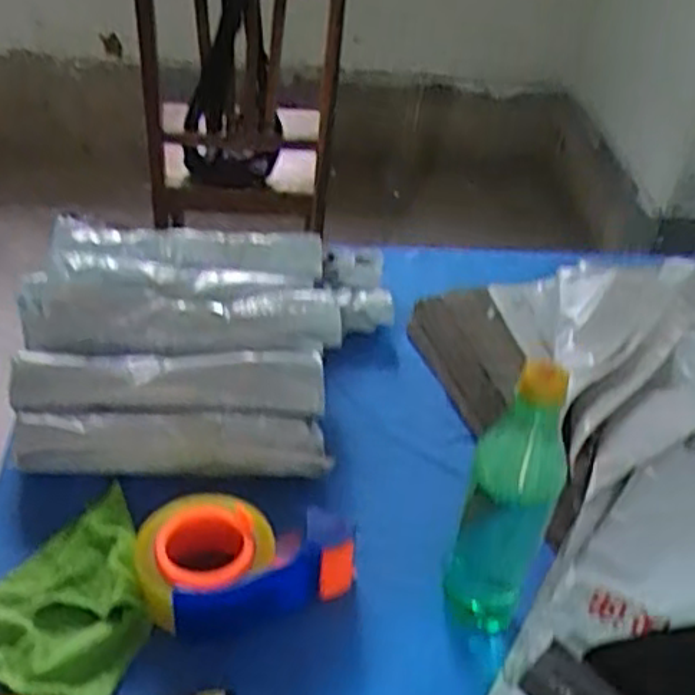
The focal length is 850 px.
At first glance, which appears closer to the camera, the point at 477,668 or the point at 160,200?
the point at 477,668

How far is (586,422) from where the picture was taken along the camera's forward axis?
30.59 inches

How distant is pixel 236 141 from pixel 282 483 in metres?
1.161

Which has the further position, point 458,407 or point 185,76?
point 185,76

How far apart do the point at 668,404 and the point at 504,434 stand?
14.08 inches

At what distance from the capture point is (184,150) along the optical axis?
1668mm

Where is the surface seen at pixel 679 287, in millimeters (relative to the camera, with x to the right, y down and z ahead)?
(378, -67, 978)

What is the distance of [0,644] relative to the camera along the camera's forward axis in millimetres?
598

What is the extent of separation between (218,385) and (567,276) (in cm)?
45.9

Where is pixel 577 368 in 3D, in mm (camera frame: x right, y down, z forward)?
(223, 21, 829)

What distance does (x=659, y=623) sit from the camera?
2.083ft

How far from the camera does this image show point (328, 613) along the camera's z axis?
65.4cm

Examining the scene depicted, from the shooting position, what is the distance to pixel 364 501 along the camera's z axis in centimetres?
77.8

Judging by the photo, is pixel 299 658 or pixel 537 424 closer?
pixel 537 424

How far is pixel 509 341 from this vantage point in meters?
0.975

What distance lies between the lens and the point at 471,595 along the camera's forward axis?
64.5 cm

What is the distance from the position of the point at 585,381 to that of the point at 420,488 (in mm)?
199

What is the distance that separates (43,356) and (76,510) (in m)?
0.151

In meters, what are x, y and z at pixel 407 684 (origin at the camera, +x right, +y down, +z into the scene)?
(0.044, 0.246, 0.611)

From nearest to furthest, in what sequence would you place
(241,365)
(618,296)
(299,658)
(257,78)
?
1. (299,658)
2. (241,365)
3. (618,296)
4. (257,78)

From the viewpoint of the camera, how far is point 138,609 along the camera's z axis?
61.6 centimetres

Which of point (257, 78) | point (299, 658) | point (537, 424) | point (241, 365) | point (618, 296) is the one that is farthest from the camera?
point (257, 78)

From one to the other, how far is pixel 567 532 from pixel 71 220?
0.624 metres
